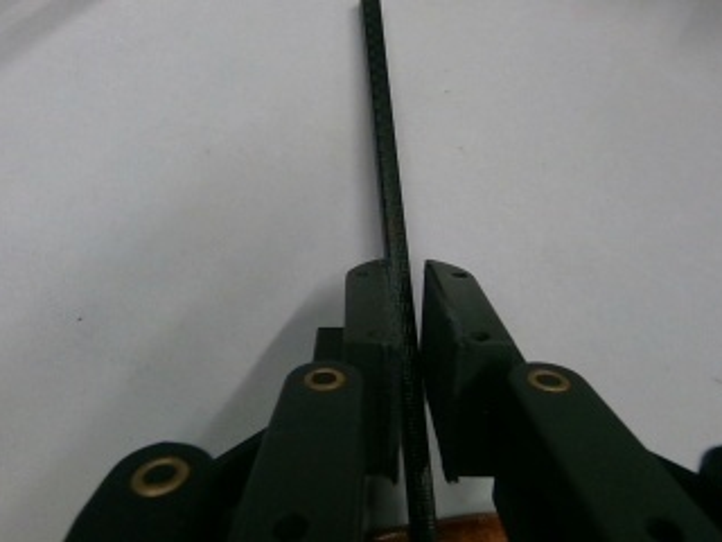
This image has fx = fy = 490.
Find the distance between the surface at [569, 260] and the camera. In cm, please. Answer: 13.1 cm
From the camera's point of view, which is nearer: the chopstick at [389, 170] or the surface at [350, 276]? Answer: the surface at [350, 276]
The surface at [368, 177] is how far from the camera in cm? Answer: 13.3 cm
Looking at this photo, what's the depth of the surface at [174, 242] in cm? Answer: 11.8 cm
What's the distance between the surface at [368, 177] and the chopstick at [389, 170] in cm? Answer: 0.6 cm
